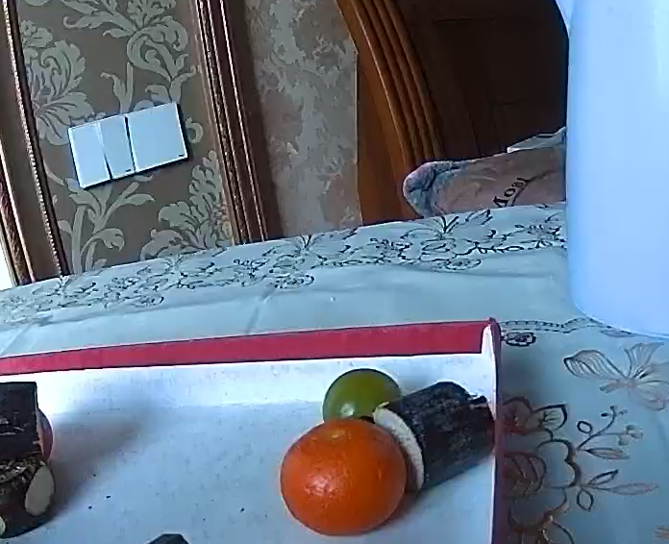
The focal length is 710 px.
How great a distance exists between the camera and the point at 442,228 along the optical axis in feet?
2.000

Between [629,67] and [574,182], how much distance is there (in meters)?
0.079

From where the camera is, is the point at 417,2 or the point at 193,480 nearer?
the point at 193,480

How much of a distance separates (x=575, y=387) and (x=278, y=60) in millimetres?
1017

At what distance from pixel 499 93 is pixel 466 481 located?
1.232 m

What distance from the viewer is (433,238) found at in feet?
1.904

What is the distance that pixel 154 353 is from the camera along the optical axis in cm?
35.7

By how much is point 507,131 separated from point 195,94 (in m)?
0.628

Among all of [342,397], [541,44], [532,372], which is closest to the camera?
[342,397]

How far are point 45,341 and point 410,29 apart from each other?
0.953 metres

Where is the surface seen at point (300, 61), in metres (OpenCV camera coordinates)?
(-0.066, -0.374, 1.235)

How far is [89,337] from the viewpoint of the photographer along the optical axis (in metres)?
0.487

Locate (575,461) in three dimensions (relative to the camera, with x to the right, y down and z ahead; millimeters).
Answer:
(91, 71, 254)

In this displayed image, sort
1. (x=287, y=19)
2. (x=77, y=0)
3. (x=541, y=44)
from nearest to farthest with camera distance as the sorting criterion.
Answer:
(x=77, y=0) < (x=287, y=19) < (x=541, y=44)

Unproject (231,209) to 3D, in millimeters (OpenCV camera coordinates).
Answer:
(-166, -102, 1140)

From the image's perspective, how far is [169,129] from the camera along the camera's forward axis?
41.42 inches

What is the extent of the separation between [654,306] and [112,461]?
0.280 m

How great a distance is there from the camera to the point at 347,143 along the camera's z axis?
131.7 centimetres

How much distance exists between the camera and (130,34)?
997mm

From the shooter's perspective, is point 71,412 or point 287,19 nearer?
point 71,412

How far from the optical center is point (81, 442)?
339 millimetres

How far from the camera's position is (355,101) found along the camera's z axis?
1324 millimetres

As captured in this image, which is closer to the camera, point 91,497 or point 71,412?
point 91,497
